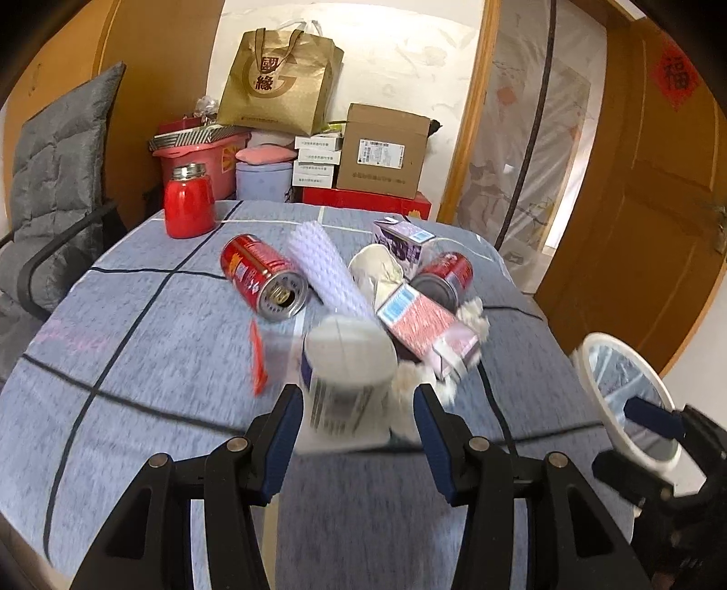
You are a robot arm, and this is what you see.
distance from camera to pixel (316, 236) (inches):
8.7
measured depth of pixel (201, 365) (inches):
7.1
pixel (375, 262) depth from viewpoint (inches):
10.6
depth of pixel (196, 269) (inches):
10.7
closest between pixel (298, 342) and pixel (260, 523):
pixel (260, 523)
